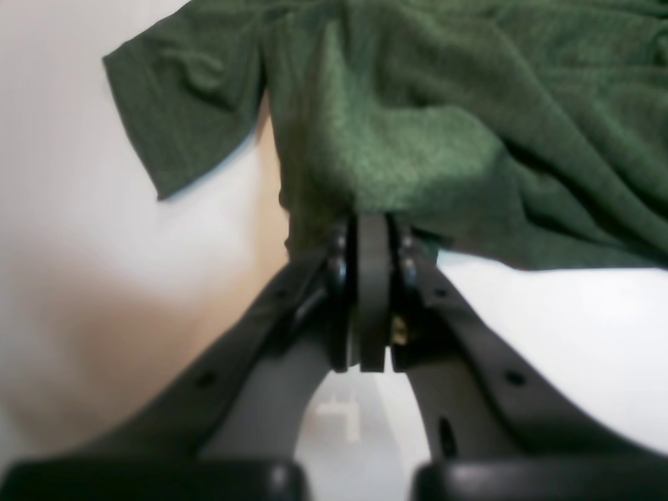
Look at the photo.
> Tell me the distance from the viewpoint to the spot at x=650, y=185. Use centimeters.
18.2 centimeters
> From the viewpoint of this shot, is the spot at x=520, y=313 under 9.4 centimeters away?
no
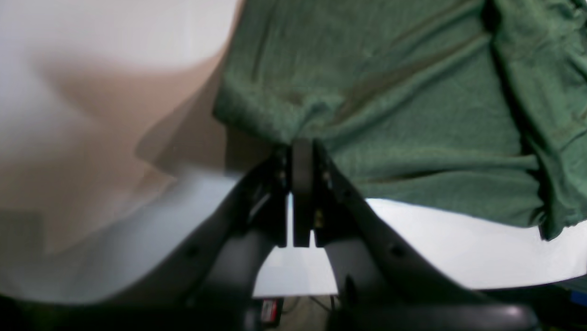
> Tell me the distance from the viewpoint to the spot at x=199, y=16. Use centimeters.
14.4 centimeters
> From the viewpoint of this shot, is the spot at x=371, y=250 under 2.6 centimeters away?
no
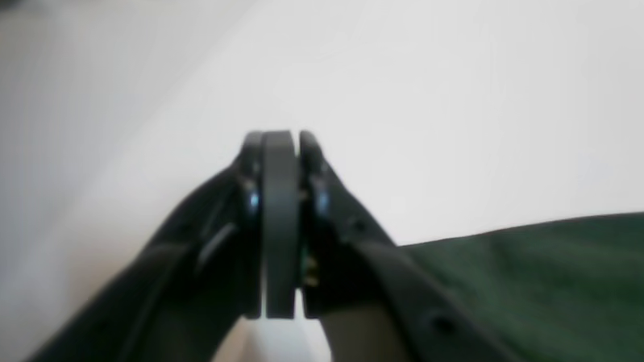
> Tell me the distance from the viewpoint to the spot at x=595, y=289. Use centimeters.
16.1 centimeters
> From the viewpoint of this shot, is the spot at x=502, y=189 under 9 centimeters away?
no
